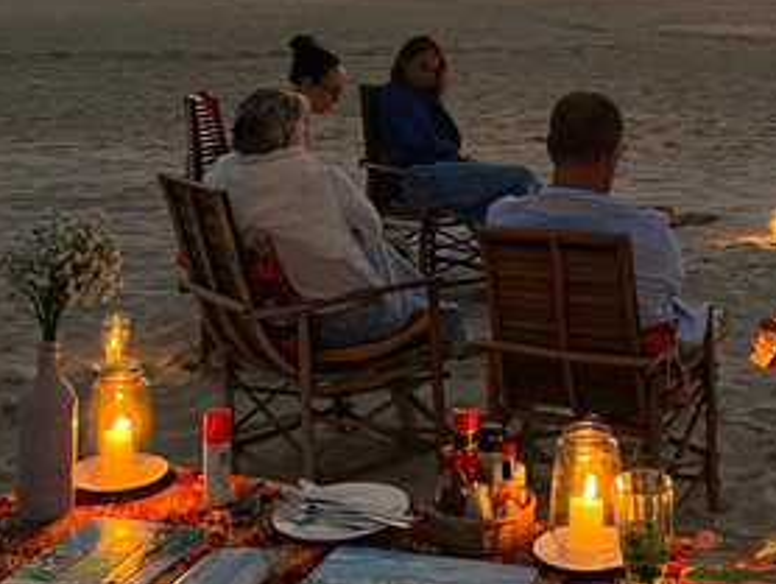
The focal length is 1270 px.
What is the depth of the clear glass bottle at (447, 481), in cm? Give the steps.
Edge pixels: (460, 449), (446, 514)
Actual size ≈ 14.0 cm
Size in pixels = √((460 - 446)² + (514 - 449)²) = 66 px
Depth = focal length · actual size / size in pixels = 1270 · 14.0 / 66 = 269.4 cm
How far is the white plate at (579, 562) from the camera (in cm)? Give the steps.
Edge pixels: (532, 551), (621, 552)
Actual size ≈ 18.1 cm
Size in pixels = √((621 - 532)² + (552 - 551)²) = 89 px
Depth = focal length · actual size / size in pixels = 1270 · 18.1 / 89 = 258.3 cm
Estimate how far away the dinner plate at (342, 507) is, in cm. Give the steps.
Edge pixels: (272, 513), (413, 516)
Actual size ≈ 31.0 cm
Size in pixels = √((413 - 272)² + (516 - 513)²) = 141 px
Depth = focal length · actual size / size in pixels = 1270 · 31.0 / 141 = 279.2 cm
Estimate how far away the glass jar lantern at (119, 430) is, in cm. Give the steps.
Edge pixels: (120, 359), (119, 483)
Actual size ≈ 29.0 cm
Size in pixels = √((120 - 119)² + (483 - 359)²) = 124 px
Depth = focal length · actual size / size in pixels = 1270 · 29.0 / 124 = 297.0 cm
